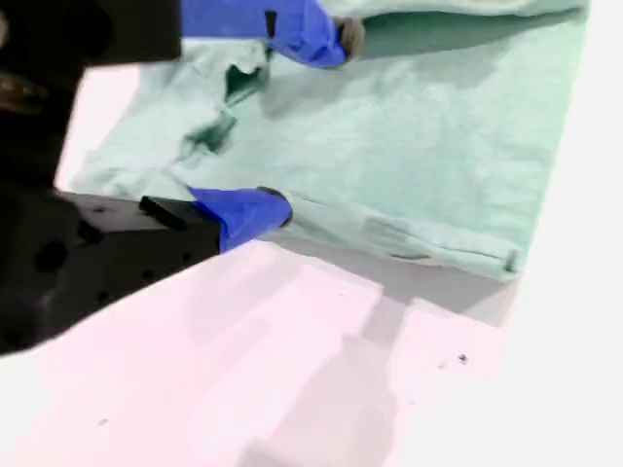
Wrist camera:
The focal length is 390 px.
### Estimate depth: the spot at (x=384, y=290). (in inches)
5.7 in

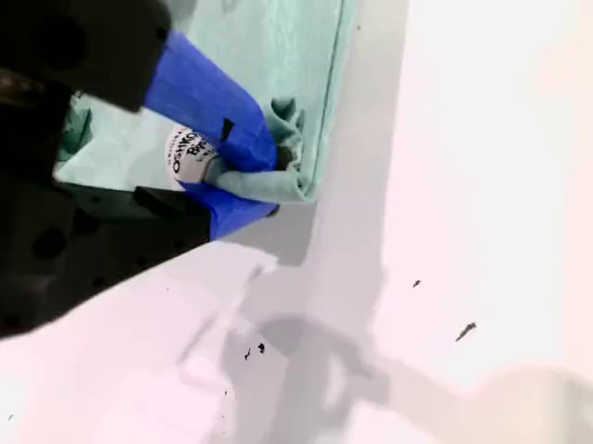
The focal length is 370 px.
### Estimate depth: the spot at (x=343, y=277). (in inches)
4.5 in

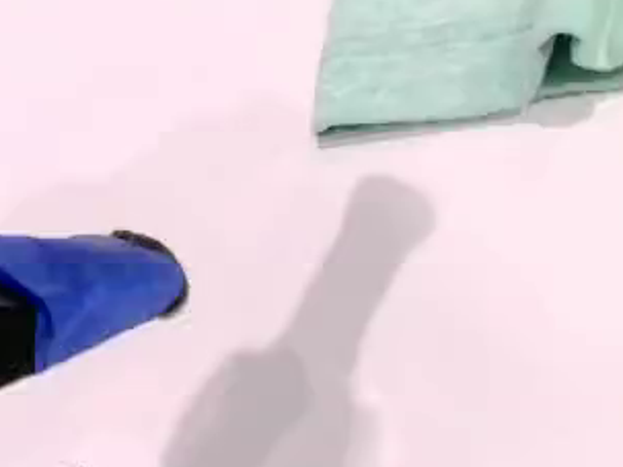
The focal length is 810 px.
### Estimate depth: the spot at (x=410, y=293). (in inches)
4.7 in

